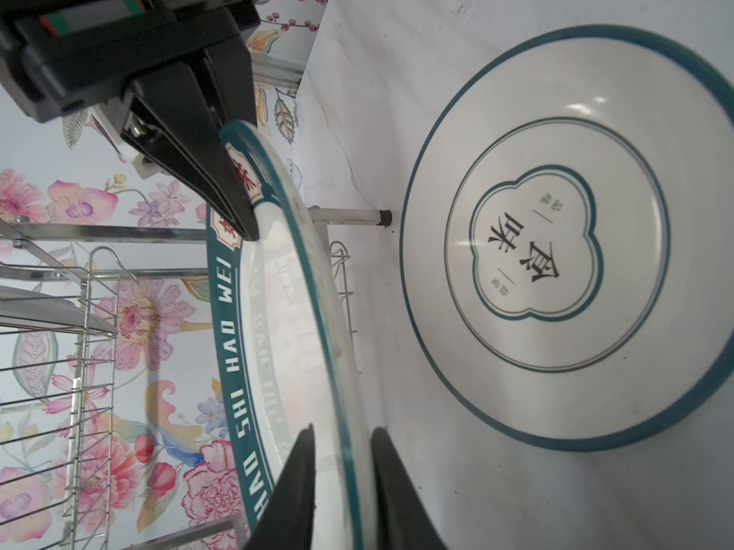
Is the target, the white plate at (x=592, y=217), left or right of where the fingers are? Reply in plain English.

From what I can see, right.

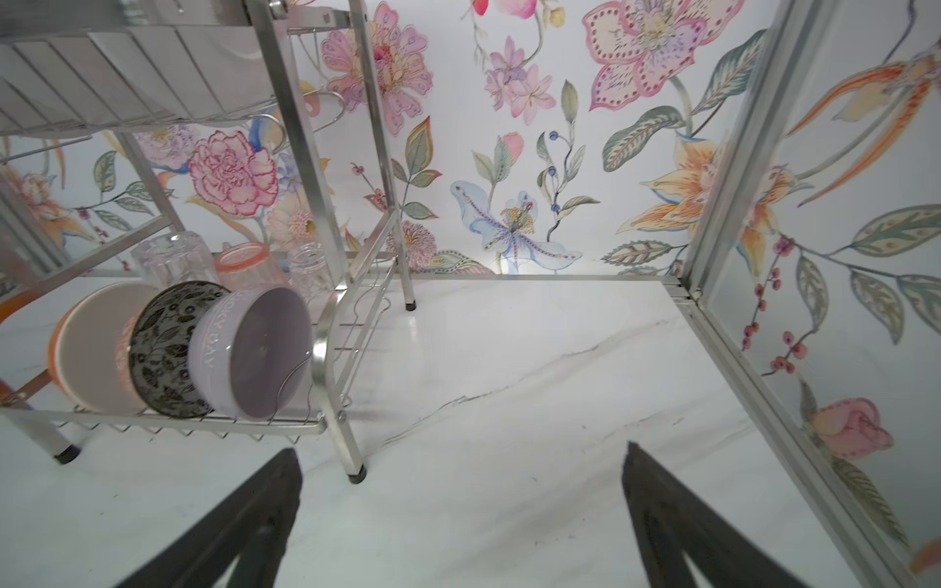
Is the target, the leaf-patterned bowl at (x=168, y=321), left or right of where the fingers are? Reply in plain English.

From what I can see, left.

